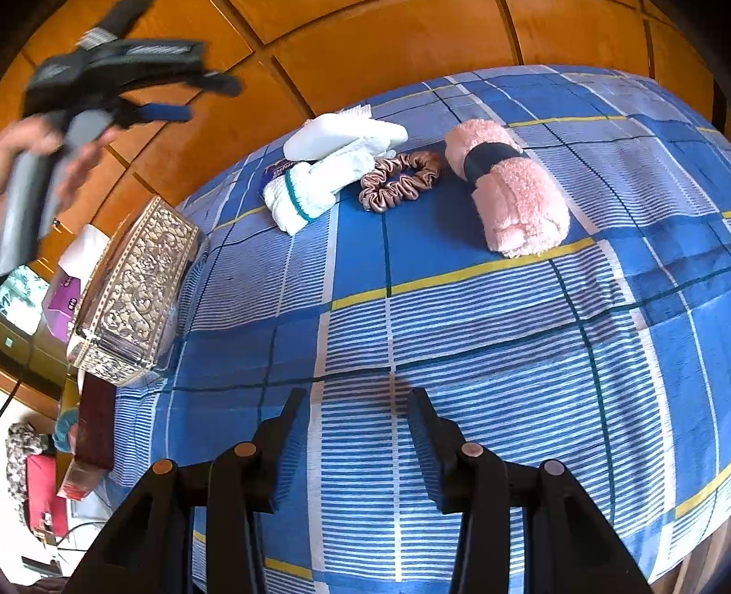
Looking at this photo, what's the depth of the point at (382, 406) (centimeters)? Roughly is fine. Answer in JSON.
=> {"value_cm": 13}
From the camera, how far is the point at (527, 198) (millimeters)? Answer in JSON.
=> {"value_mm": 118}
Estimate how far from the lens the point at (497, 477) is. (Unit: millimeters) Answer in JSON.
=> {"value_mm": 61}
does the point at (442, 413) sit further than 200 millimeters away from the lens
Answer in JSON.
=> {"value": false}
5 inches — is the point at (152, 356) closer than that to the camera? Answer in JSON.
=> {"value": false}
